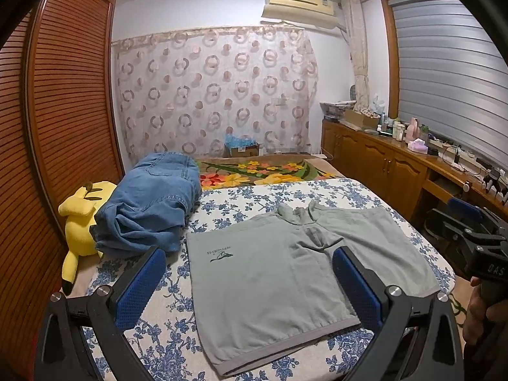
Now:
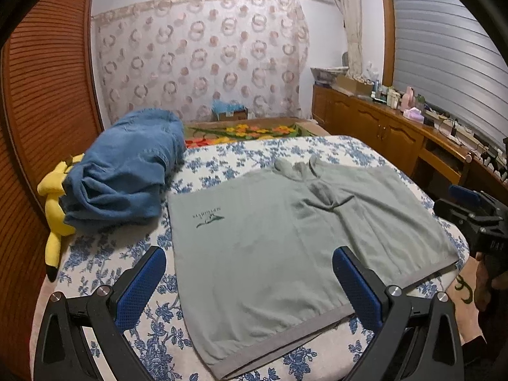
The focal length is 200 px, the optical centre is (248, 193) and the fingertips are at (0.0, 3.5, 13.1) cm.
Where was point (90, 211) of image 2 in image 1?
[122, 243]
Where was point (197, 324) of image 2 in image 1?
[208, 335]
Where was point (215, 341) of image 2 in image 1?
[221, 347]
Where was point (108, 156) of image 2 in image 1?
[136, 197]
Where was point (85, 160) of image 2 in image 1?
[115, 198]
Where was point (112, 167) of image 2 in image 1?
[140, 207]
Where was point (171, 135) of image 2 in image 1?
[190, 182]
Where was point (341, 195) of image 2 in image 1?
[332, 237]
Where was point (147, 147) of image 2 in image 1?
[170, 193]
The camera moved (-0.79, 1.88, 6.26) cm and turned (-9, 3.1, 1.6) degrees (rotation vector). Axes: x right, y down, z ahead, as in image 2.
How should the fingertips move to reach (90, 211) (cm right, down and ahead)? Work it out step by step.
Match in image 1: (122, 243)
Lens distortion: too large to triangulate
Depth ≈ 19.3 cm
Right of the camera ≈ -19.8 cm
Down from the camera ≈ 2.2 cm
Offset = (right, down, depth) − fingertips = (-19.8, 2.2, 19.3) − (0.0, 3.5, 13.1) = (-19.8, -1.3, 6.2) cm
Would the fingertips close on that exact spot? no
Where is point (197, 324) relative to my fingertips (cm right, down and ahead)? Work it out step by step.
Match in image 1: (208, 335)
Lens distortion: too large to triangulate
Depth ≈ 15.0 cm
Right of the camera ≈ -4.6 cm
Down from the camera ≈ 12.0 cm
Offset = (right, down, depth) − fingertips = (-4.6, 12.0, 15.0) − (0.0, 3.5, 13.1) = (-4.6, 8.5, 1.9) cm
Would the fingertips close on that exact spot? no
